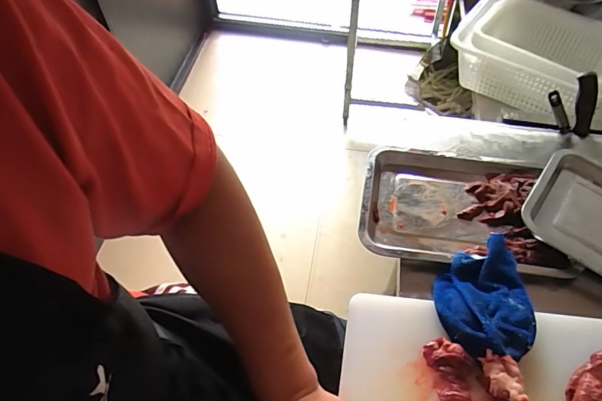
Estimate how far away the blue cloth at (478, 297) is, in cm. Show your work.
Edges: (462, 252), (502, 355)
Real size ≈ 13.7 cm
Apparent size = sqrt((502 - 462)^2 + (355 - 252)^2) = 110 px
Focal length ≈ 420 px
Distance from the camera = focal length * real size / apparent size = 420 * 13.7 / 110 = 52.3 cm
